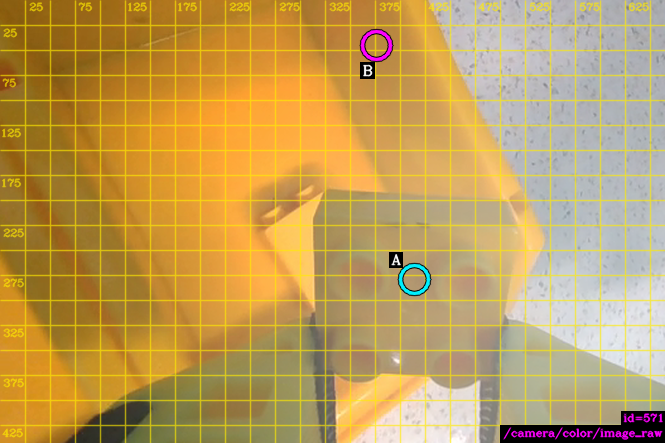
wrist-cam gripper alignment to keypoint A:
right: 0.1 centimetres; up: 2.1 centimetres
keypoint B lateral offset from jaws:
left: 1.2 centimetres
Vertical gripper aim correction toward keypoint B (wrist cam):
up
